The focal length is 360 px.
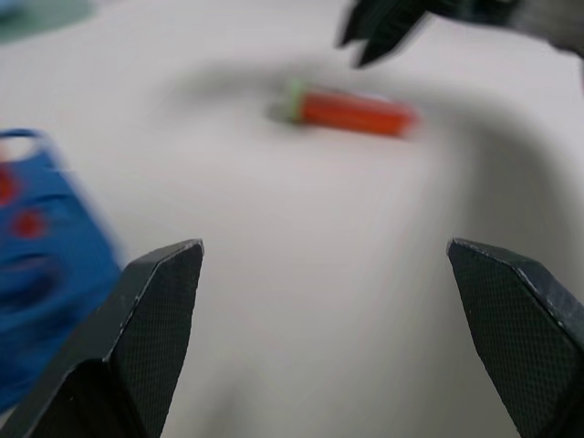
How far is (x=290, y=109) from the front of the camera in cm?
30.3

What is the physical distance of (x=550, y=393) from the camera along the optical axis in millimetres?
62

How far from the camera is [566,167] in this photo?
282 millimetres

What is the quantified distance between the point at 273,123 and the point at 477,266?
237 mm

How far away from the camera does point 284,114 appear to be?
30.8 cm

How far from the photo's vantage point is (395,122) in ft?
0.959

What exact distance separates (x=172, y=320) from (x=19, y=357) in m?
0.094

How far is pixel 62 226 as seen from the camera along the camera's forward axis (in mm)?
153

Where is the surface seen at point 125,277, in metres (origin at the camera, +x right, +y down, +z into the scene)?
(-0.032, 0.011, 0.070)

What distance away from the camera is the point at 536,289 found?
6.7 cm

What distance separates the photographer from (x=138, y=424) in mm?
61

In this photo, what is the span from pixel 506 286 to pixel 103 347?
2.99 inches

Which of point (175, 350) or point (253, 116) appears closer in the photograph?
point (175, 350)

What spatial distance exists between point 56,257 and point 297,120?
21.2 centimetres

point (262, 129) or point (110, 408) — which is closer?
point (110, 408)

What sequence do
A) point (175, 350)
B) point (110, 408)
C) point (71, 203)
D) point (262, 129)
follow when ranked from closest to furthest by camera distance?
point (110, 408) → point (175, 350) → point (71, 203) → point (262, 129)

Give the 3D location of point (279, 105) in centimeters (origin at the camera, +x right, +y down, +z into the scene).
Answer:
(-1.1, -10.1, 31.6)

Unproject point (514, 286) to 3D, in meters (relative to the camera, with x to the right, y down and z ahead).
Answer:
(0.044, 0.013, 0.072)

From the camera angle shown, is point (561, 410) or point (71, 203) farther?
point (71, 203)

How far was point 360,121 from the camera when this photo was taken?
0.966 feet

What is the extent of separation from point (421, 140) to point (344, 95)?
7.3cm

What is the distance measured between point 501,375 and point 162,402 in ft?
0.229

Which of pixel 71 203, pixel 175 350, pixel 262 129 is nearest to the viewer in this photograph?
pixel 175 350
